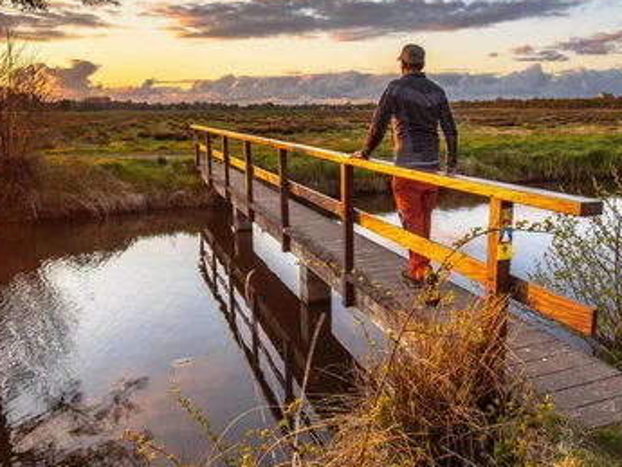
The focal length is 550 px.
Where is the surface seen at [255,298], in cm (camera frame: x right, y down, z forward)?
(-82, 97, 830)

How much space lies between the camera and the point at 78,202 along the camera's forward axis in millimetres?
13417

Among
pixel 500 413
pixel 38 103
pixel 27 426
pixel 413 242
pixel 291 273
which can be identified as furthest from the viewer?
pixel 38 103

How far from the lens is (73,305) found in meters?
8.16

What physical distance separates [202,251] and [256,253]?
1.19 metres

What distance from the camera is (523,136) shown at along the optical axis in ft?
103

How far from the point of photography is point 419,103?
14.1ft

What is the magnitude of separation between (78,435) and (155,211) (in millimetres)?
9906

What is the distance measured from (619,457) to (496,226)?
49.3 inches

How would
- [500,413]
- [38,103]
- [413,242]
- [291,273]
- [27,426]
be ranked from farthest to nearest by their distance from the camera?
[38,103] → [291,273] → [27,426] → [413,242] → [500,413]

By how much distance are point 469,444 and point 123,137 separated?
3174cm

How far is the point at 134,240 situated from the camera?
39.1 feet

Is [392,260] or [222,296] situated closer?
[392,260]

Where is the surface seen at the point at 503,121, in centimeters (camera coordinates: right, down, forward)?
(2073, -1198, 5696)

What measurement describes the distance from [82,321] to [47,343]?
72cm

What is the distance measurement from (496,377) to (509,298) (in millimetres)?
427

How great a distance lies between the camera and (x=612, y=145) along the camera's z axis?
2246 centimetres

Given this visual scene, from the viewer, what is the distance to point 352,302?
5129 millimetres

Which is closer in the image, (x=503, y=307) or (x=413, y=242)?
(x=503, y=307)

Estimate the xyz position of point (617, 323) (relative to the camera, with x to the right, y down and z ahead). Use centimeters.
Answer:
(261, 76, 448)

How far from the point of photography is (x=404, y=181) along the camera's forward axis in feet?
14.7

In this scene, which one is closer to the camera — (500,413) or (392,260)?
(500,413)

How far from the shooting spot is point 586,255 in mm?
5130
